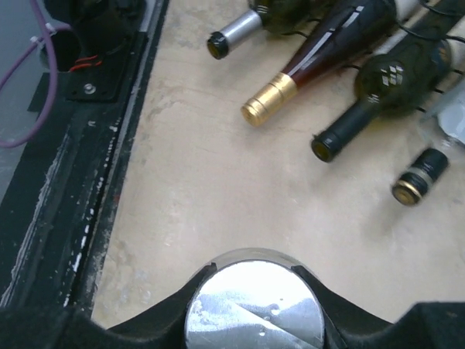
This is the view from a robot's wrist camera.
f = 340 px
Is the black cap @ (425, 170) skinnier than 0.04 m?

yes

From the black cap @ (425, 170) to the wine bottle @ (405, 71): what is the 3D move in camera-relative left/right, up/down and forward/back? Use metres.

0.002 left, then 0.101 up, then 0.038 forward

